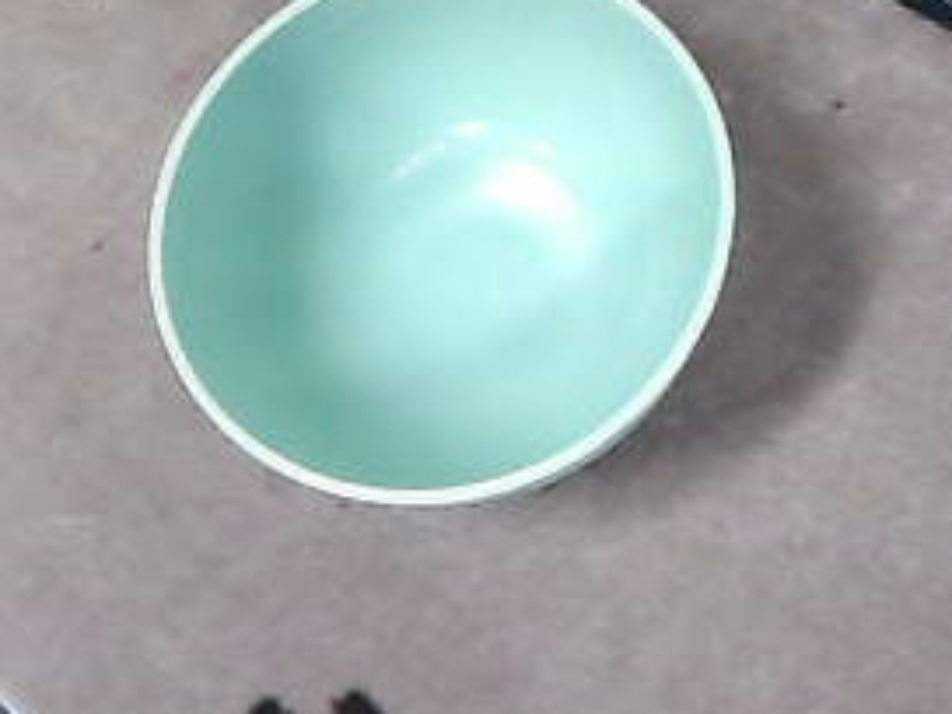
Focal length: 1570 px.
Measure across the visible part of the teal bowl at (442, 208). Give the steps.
Real size: about 11.4 cm
Opposite edges: (152, 225), (729, 225)
Size in the image = 729 - 152 = 577 px
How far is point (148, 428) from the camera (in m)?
0.384
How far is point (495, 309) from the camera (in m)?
0.362
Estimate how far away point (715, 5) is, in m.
0.374
